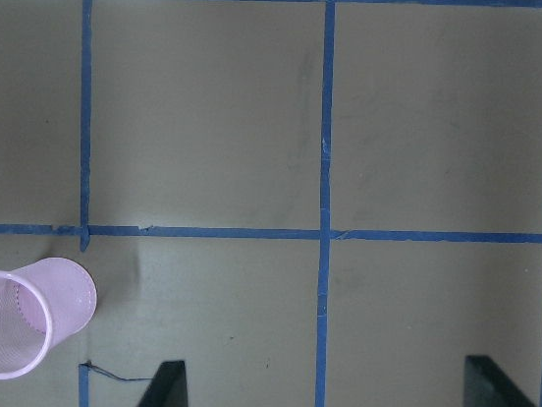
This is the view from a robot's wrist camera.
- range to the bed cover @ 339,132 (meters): bed cover not visible
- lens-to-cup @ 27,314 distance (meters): 0.474
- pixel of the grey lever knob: not in frame
